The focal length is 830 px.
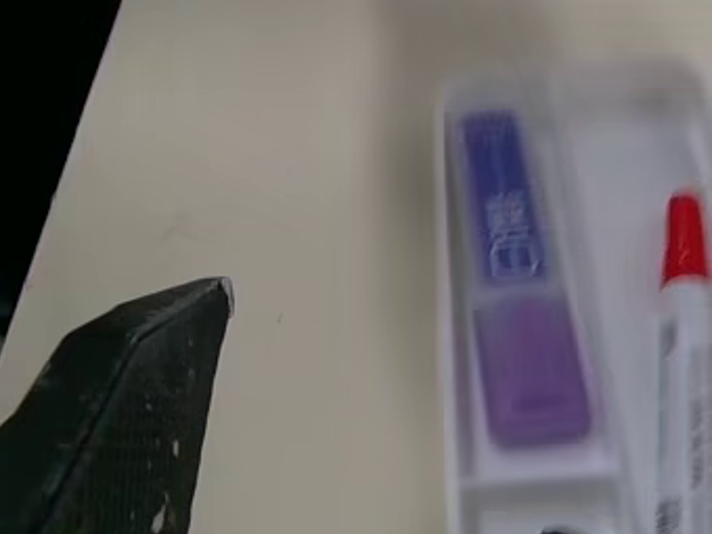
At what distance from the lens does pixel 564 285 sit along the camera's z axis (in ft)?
0.76

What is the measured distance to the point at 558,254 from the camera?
23.7 cm

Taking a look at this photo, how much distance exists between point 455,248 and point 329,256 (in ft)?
0.12

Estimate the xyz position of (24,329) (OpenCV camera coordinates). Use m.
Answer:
(-0.101, 0.019, 0.268)

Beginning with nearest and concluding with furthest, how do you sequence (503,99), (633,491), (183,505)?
(183,505) < (633,491) < (503,99)

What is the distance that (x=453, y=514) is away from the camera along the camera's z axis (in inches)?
7.96

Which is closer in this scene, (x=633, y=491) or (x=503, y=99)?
(x=633, y=491)

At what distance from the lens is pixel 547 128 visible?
268 millimetres

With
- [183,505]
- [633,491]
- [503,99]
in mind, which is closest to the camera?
[183,505]

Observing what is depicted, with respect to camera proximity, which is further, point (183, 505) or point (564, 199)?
point (564, 199)

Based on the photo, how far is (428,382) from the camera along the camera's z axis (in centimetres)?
22.2

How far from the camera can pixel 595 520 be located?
196 millimetres

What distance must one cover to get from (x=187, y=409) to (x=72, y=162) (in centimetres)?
23.1

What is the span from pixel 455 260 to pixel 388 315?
1.00 inches

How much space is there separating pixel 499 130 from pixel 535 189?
0.085 feet

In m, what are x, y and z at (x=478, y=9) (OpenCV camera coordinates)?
(0.047, -0.098, 0.308)

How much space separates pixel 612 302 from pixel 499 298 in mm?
32

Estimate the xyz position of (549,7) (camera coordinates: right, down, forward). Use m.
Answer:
(0.073, -0.098, 0.302)

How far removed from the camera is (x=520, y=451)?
0.21 m

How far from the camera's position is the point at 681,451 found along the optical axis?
19.3 centimetres

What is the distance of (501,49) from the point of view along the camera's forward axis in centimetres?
29.3

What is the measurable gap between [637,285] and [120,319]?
17.8cm
